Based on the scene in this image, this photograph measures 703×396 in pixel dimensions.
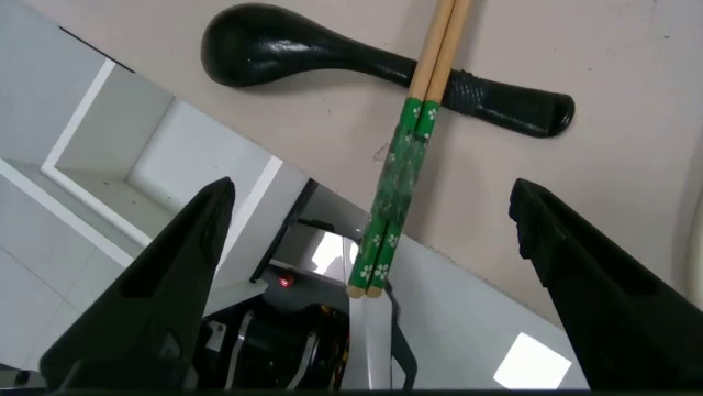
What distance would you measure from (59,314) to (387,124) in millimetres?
1464

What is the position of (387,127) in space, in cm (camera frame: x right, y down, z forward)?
(1.8, -3.4, 16.7)

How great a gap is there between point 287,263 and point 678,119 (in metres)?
0.674

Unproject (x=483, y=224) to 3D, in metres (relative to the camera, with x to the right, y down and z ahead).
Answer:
(0.060, 0.011, 0.156)

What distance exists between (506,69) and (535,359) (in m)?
0.880

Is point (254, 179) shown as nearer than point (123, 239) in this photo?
No

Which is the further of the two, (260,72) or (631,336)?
(260,72)

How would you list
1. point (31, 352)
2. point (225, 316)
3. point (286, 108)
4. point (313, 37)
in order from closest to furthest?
1. point (313, 37)
2. point (286, 108)
3. point (225, 316)
4. point (31, 352)

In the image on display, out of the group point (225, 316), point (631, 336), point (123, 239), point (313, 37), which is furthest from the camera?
point (225, 316)

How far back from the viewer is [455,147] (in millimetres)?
162

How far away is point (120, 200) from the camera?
0.562 meters

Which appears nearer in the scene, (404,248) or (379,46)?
(379,46)

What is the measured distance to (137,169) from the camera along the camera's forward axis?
66.4cm

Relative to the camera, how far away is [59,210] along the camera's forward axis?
1.572 ft

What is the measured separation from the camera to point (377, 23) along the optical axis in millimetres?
174

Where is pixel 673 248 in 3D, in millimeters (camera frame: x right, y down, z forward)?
(133, 20, 143)

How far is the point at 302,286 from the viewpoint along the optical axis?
73.3cm

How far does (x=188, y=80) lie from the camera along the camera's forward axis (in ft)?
0.611

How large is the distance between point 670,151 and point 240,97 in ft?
0.645

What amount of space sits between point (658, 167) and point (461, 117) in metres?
0.084

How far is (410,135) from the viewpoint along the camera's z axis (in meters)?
0.137

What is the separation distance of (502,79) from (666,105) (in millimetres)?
68

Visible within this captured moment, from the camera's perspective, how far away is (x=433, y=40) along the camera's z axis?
0.146 metres
